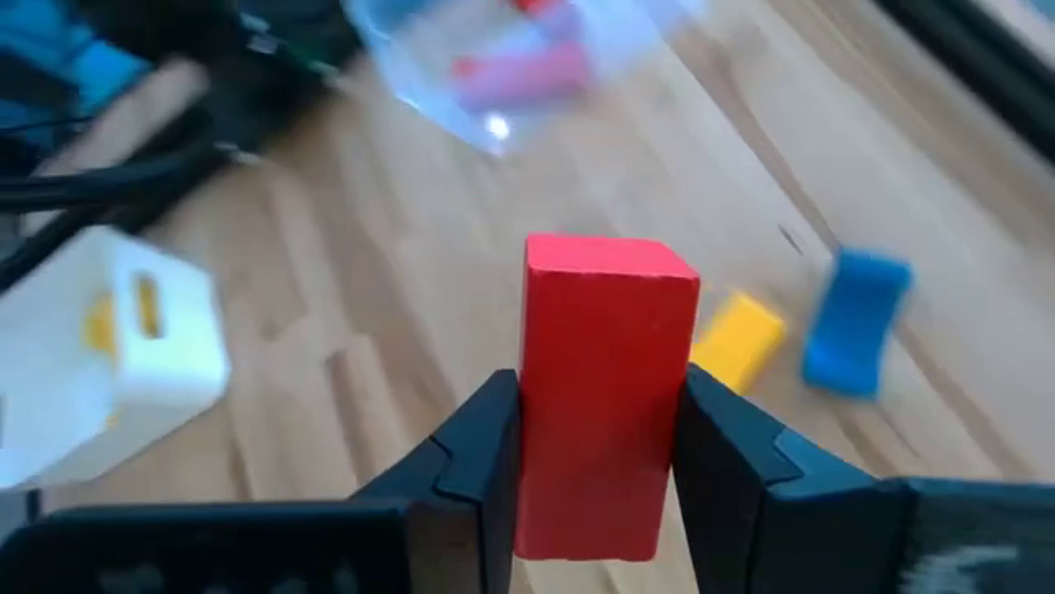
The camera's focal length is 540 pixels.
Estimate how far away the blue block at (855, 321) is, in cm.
24.3
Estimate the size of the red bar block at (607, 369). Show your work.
Actual span ≈ 6.3 cm
Edge pixels: (599, 558), (614, 240)
Span in pixels = √((614 - 599)² + (558 - 240)²) = 318 px
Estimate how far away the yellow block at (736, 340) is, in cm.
25.4
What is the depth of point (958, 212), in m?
0.255
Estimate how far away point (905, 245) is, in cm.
26.1
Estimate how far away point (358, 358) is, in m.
0.370
